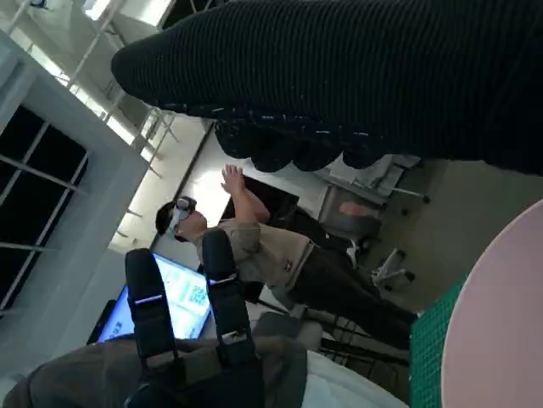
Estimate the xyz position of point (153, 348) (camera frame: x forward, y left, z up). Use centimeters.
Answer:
(19.4, 6.7, -8.4)

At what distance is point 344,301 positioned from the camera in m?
1.27

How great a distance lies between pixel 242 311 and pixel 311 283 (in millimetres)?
1085

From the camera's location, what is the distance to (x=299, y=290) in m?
1.27

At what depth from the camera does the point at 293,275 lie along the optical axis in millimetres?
1236

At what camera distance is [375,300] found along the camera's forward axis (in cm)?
128.2

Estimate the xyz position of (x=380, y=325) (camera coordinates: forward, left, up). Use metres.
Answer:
(1.289, -0.416, -0.466)

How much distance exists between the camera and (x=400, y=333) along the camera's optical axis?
1.30 metres

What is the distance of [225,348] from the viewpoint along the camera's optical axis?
204 mm

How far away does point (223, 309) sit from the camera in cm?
20.5

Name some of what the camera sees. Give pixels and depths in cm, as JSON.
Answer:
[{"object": "person", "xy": [254, 247], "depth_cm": 125.3}]

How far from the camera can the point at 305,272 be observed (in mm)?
1249

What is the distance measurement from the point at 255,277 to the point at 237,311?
3.577 ft
